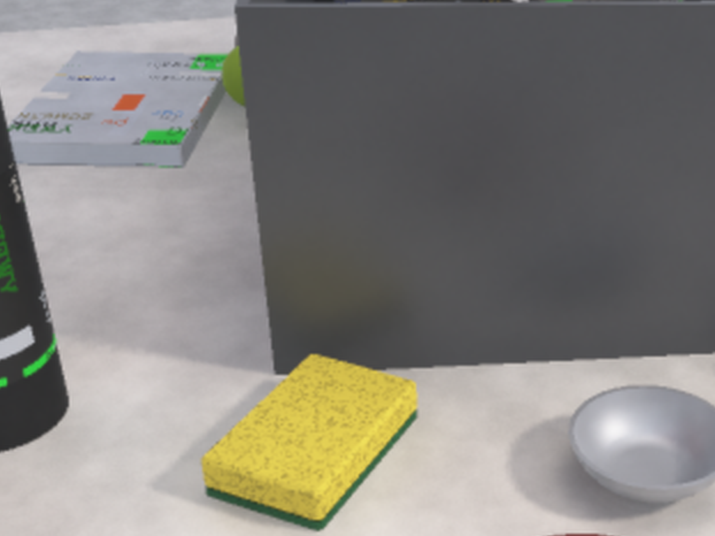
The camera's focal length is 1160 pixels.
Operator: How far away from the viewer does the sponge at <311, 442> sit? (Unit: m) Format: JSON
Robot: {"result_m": 0.602}
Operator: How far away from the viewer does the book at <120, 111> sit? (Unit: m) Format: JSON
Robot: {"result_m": 1.019}
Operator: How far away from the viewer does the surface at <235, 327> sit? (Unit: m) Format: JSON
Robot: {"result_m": 0.751}
